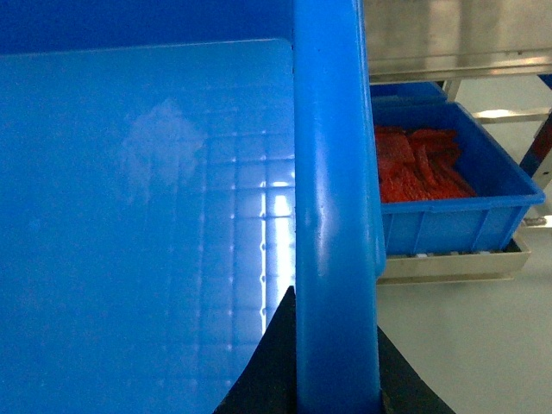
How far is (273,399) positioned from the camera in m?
0.061

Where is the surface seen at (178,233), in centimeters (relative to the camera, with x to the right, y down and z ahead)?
(-7.1, 1.4, 24.1)

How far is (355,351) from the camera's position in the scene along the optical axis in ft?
0.209

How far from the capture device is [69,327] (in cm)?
23.0

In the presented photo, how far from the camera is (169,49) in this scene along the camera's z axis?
0.911ft

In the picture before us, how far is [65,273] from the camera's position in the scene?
0.241m

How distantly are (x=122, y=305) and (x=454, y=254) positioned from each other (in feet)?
2.767

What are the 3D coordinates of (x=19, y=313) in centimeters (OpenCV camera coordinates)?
(-18.2, 7.0, 23.9)

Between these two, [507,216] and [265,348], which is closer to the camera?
[265,348]

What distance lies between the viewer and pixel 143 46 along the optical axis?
0.279 m

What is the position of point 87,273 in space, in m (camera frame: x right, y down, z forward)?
(-0.135, 0.042, 0.239)

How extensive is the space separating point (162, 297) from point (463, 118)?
0.959m

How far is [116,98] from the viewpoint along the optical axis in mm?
270

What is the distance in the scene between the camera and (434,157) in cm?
93.8

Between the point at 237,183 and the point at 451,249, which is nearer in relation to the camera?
the point at 237,183

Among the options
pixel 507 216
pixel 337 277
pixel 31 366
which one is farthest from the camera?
pixel 507 216

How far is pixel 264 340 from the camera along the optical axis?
0.074 meters

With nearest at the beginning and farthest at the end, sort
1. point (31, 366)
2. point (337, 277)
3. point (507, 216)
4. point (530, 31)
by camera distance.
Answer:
point (337, 277)
point (31, 366)
point (530, 31)
point (507, 216)

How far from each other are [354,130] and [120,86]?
0.842ft

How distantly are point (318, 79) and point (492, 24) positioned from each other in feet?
1.623

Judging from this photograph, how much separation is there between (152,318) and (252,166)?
4.90 inches

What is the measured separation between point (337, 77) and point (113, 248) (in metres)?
0.216

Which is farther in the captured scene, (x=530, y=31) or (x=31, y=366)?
(x=530, y=31)
